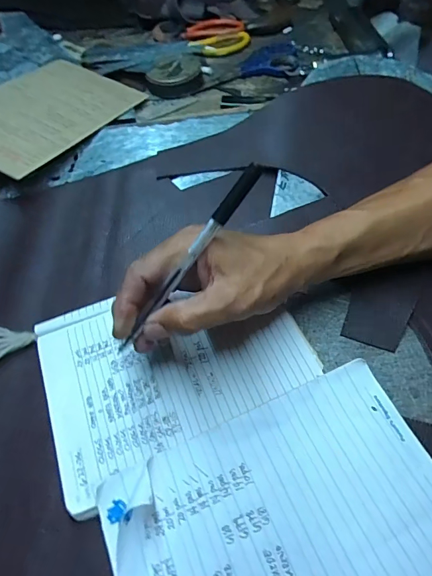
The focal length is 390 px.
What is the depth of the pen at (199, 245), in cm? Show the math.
Opposite edges: (256, 164), (122, 350)
True span across the line of sight ≈ 14.4 cm
Span in the image = √((256 − 122)² + (350 − 164)²) = 229 px
Distance from the camera = focal length × true span / span in the image = 390 × 14.4 / 229 = 24.5 cm
